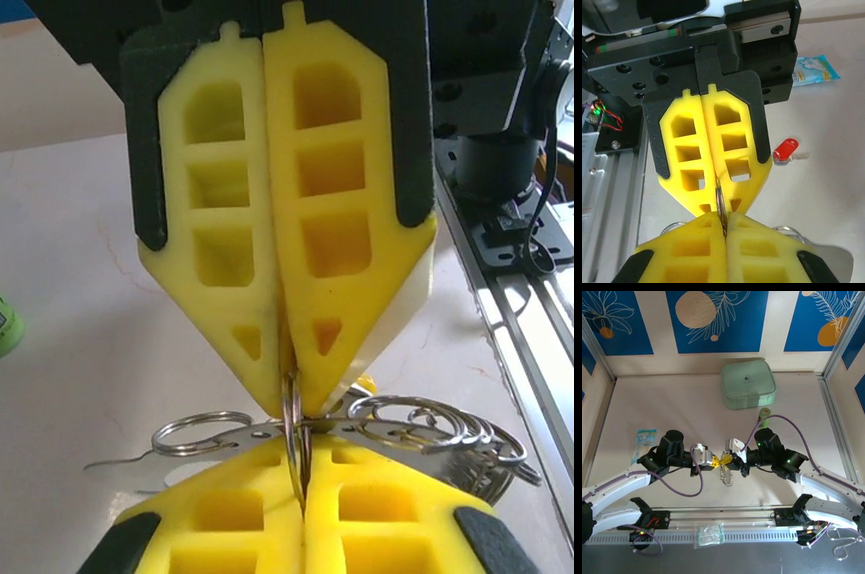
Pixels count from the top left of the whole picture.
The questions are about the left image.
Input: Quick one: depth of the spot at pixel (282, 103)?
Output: Estimated at 74 millimetres.
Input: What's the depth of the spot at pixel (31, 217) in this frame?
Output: That's 508 millimetres.
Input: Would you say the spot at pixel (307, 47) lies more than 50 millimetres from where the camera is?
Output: yes
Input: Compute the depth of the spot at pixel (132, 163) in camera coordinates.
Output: 81 millimetres or so.
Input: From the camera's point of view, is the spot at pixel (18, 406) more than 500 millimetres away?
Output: no
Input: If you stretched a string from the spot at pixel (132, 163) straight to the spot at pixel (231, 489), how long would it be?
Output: Straight line: 56 millimetres.
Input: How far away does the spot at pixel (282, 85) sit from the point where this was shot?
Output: 74 millimetres.
